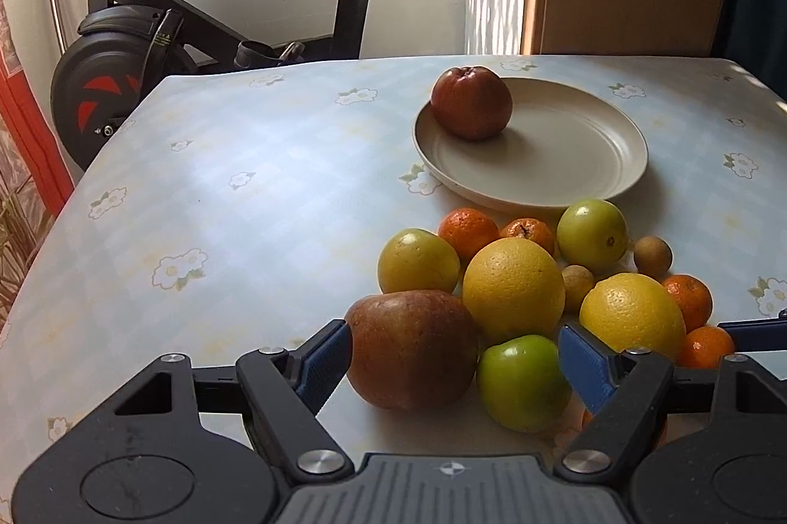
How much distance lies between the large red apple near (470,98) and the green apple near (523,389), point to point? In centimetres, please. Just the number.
24.5
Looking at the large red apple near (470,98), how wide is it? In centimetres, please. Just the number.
6.8
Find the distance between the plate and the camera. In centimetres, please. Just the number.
38.6
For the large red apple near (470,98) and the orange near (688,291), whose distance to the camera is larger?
large red apple
